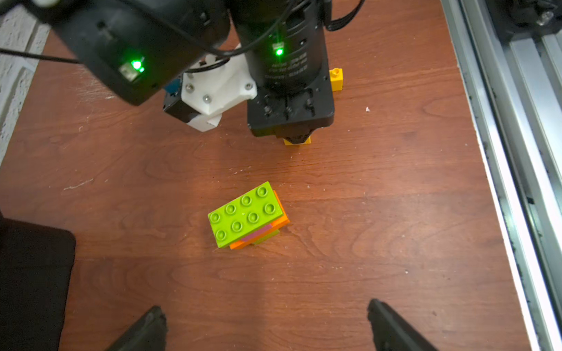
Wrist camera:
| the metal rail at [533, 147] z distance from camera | 24.3 centimetres |
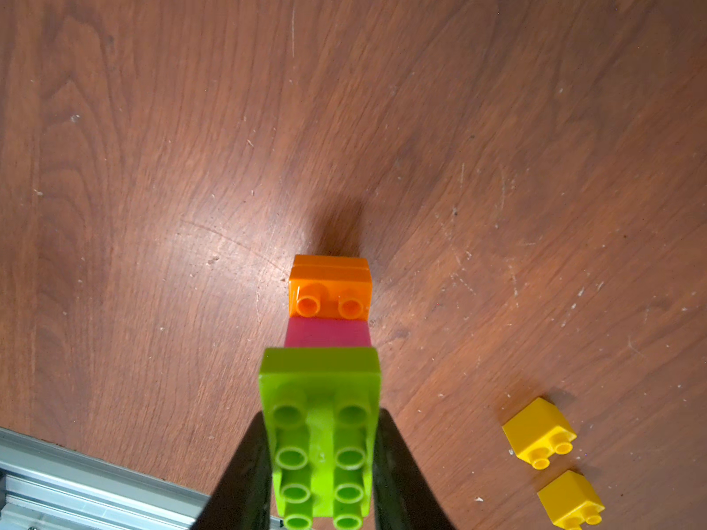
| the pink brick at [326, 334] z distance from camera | 10.9 centimetres |
